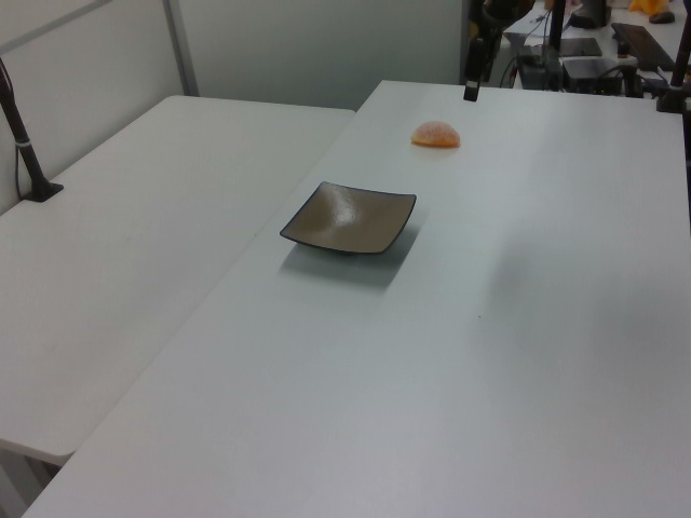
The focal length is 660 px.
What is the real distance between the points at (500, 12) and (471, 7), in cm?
4.9
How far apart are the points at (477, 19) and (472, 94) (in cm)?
11.2
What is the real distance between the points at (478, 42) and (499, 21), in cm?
4.7
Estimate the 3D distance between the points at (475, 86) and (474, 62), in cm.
4.7
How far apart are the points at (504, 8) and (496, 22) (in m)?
0.023
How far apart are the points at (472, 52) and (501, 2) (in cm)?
8.1
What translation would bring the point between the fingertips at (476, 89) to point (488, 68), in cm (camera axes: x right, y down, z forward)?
2.4, -3.9, 1.7
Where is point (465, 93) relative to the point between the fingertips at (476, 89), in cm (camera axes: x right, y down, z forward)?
-2.6, 1.7, -4.1
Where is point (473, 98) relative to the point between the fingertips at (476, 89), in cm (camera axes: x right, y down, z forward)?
-1.4, 2.8, -4.6
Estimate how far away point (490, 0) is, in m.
0.994
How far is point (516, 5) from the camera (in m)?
0.996
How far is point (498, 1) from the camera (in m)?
0.979
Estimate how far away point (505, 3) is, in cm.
98.2
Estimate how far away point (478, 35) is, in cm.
101.5
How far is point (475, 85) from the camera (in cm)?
104.3
